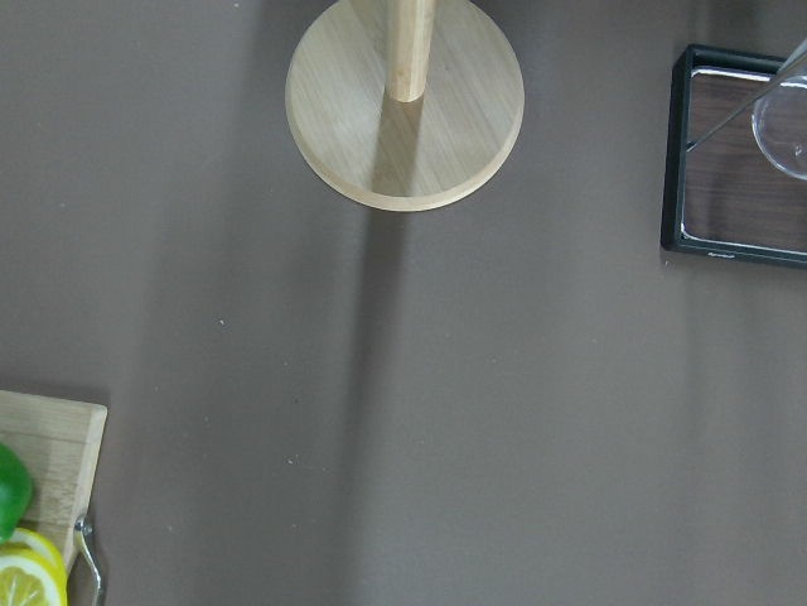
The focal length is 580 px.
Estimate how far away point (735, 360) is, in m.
0.357
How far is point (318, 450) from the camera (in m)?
0.342
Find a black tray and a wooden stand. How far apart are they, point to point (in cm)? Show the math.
Black tray: at (738, 166), depth ~ 37.2 cm
Wooden stand: at (404, 102), depth ~ 36.4 cm
Offset across the image ~ 21.7 cm
Depth offset = 37.2 - 36.4 = 0.8 cm
Distance = sqrt(offset across the image**2 + depth offset**2) = sqrt(21.7**2 + 0.8**2) = 21.7 cm
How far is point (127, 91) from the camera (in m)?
0.373
